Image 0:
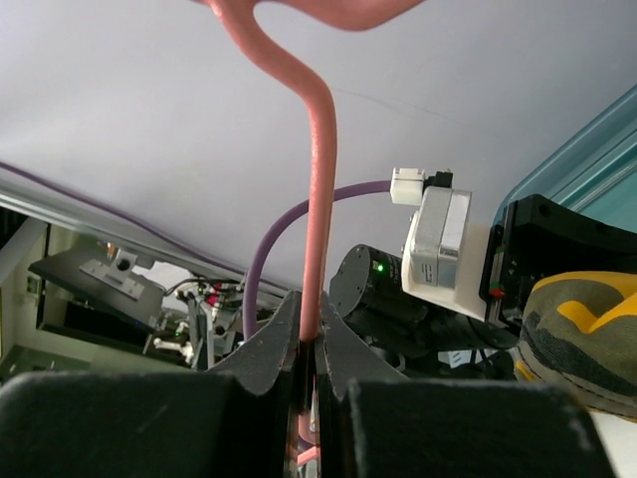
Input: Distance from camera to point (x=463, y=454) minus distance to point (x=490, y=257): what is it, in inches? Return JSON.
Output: {"estimate_in": -8}
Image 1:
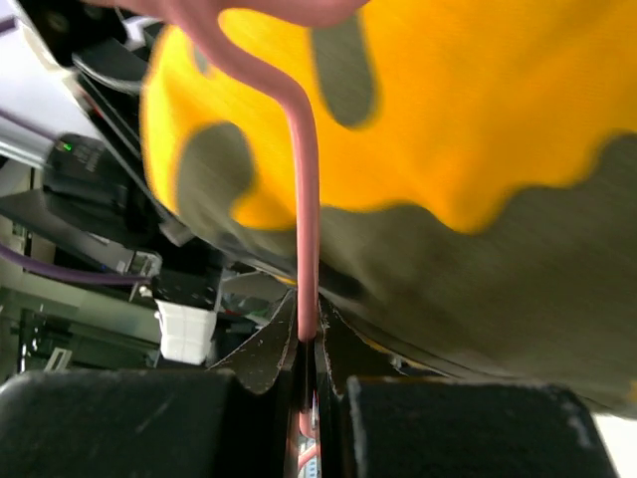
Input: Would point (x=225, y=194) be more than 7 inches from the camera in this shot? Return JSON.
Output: {"estimate": false}
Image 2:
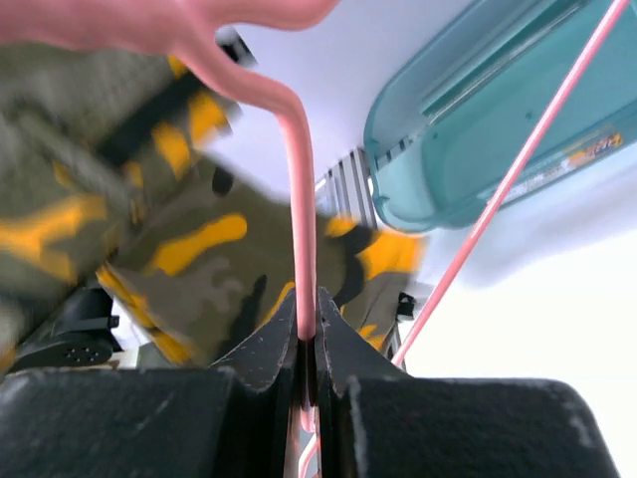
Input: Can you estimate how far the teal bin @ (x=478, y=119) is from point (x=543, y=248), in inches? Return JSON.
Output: {"estimate_in": 8}
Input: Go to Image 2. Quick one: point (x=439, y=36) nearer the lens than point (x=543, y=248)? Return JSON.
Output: {"estimate": false}
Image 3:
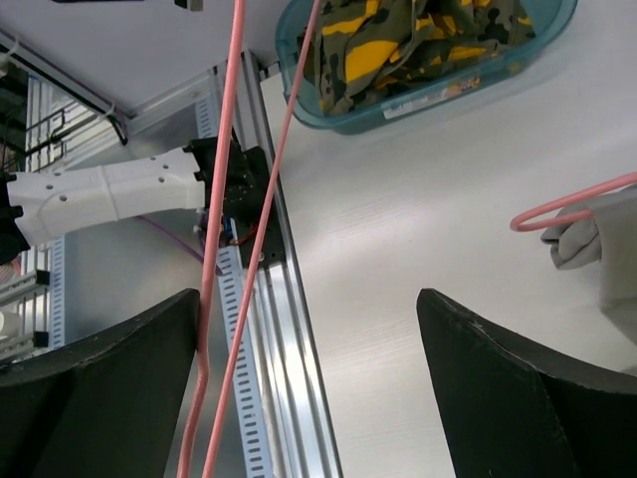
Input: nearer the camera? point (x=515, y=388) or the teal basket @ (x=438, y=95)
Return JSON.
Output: {"estimate": "point (x=515, y=388)"}
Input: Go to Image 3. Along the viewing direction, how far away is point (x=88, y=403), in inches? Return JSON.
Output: {"estimate_in": 3}
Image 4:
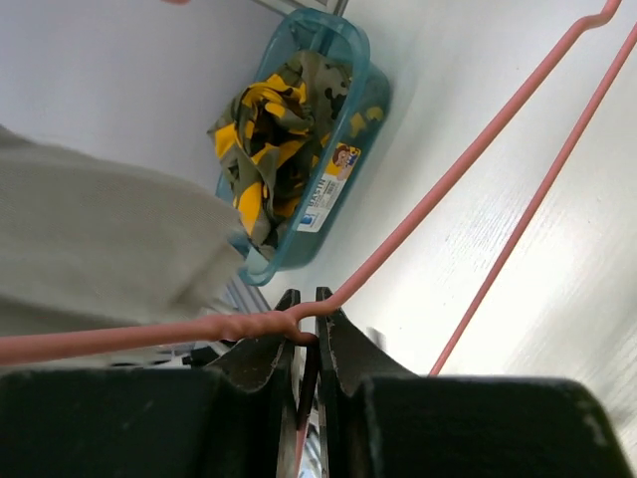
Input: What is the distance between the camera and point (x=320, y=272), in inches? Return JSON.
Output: {"estimate_in": 22}
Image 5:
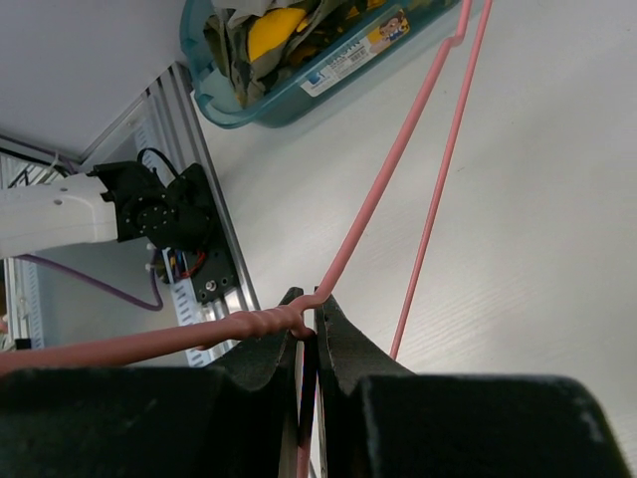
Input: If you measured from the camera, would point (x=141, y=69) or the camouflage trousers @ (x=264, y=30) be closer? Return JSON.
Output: {"estimate": "camouflage trousers @ (x=264, y=30)"}
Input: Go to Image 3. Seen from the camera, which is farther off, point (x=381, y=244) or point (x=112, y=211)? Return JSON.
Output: {"estimate": "point (x=381, y=244)"}
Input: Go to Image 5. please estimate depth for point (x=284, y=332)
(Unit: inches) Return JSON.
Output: {"estimate_in": 4}
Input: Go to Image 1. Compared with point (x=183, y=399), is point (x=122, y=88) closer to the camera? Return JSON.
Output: {"estimate": false}
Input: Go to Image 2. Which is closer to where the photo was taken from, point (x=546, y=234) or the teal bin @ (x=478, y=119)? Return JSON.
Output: {"estimate": "point (x=546, y=234)"}
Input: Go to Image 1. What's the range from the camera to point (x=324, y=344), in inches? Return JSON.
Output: {"estimate_in": 4}
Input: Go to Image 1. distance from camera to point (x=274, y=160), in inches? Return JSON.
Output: {"estimate_in": 5}
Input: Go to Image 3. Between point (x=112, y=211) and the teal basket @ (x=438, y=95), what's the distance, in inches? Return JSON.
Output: {"estimate_in": 17}
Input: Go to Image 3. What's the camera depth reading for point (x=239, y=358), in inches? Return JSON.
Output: {"estimate_in": 22}
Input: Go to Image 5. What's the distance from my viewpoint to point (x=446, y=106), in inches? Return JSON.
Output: {"estimate_in": 16}
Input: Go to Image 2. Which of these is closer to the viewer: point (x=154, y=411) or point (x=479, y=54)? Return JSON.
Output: {"estimate": "point (x=154, y=411)"}
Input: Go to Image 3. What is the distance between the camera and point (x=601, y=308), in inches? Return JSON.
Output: {"estimate_in": 16}
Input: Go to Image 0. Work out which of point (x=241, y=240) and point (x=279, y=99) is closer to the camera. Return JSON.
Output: {"estimate": "point (x=279, y=99)"}
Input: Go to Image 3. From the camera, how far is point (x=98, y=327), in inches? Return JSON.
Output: {"estimate_in": 27}
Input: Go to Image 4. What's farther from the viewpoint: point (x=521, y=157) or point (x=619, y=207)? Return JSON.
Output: {"estimate": "point (x=521, y=157)"}
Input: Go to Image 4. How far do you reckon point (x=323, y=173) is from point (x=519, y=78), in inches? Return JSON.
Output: {"estimate_in": 9}
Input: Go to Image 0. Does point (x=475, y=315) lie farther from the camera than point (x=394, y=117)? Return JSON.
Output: {"estimate": false}
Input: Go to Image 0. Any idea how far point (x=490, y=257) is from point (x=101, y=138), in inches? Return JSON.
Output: {"estimate_in": 24}
